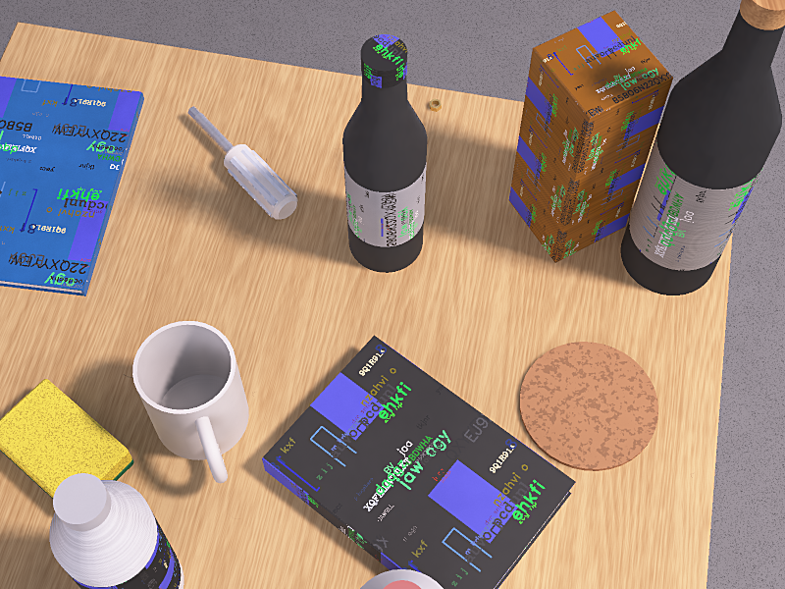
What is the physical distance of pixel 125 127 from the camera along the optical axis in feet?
3.299

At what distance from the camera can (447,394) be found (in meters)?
0.871

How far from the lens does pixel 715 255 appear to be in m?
0.899

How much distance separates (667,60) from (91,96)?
1.178 metres

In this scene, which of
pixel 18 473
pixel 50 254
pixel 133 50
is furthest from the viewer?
pixel 133 50

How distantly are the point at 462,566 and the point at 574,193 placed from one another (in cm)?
27.8

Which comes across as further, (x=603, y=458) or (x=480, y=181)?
(x=480, y=181)

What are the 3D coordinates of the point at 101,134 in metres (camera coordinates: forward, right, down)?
(1.002, -0.245, -0.134)

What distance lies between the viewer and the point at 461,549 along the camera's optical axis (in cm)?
81.6

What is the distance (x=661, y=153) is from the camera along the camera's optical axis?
81.8 cm

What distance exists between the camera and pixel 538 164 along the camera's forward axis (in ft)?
2.935

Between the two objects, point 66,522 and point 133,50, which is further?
point 133,50

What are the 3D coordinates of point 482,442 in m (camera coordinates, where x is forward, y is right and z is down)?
(0.853, 0.064, 0.106)

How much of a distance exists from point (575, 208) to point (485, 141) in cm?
15.0

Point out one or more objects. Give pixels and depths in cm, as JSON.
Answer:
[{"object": "sponge", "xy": [59, 440], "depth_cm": 85.3}, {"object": "book", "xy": [417, 473], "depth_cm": 84.2}]

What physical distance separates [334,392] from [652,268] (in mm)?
262

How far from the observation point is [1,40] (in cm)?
195.9

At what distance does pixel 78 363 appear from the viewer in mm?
911
